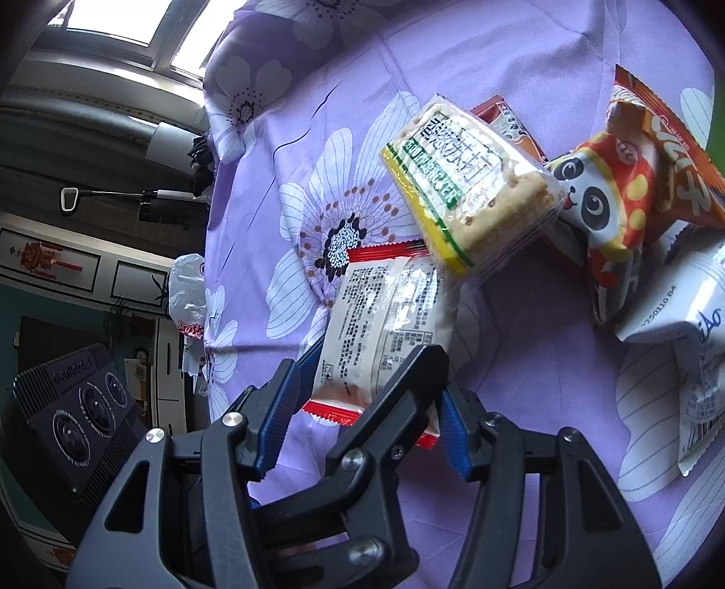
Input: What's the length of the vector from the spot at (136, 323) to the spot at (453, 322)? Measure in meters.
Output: approximately 2.266 m
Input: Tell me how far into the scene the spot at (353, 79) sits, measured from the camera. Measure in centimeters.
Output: approximately 25.0 cm
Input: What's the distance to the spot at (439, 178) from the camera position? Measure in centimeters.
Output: approximately 10.5 cm
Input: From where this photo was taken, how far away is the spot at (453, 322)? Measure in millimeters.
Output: approximately 106 mm
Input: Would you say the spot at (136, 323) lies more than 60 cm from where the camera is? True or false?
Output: true
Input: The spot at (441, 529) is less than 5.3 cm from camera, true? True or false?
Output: false
